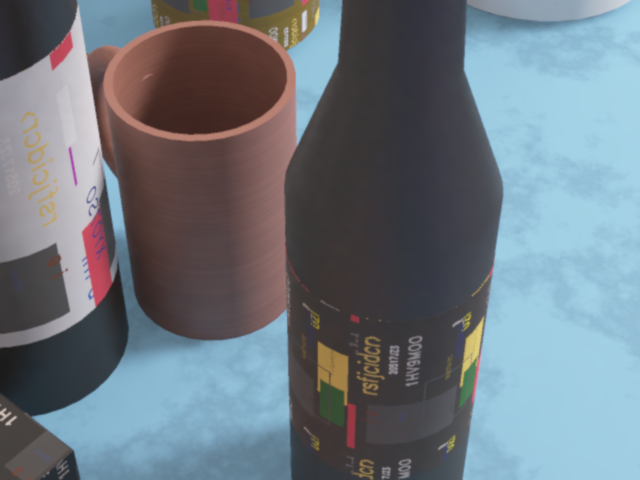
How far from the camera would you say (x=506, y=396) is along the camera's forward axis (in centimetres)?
47.5

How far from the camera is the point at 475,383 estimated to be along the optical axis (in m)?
0.399

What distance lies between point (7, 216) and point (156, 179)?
58 millimetres

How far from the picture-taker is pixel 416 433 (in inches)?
15.23

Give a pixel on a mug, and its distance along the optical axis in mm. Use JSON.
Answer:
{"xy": [200, 184], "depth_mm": 435}

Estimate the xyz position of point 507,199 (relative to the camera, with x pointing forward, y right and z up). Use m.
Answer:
(0.548, 0.080, 0.017)

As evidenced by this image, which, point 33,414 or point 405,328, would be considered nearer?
point 405,328

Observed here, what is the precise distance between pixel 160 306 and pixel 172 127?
0.069 meters

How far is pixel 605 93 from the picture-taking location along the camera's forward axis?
1.962 feet

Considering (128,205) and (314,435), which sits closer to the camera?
(314,435)

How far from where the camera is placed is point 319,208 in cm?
33.4

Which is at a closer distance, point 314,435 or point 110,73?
point 314,435

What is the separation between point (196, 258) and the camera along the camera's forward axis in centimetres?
46.1

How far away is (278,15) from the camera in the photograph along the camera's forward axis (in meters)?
0.593

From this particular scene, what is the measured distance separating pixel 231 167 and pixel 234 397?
0.092 meters

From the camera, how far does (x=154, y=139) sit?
42.4cm

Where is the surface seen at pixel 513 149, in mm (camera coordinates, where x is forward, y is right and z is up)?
(571, 86, 40)
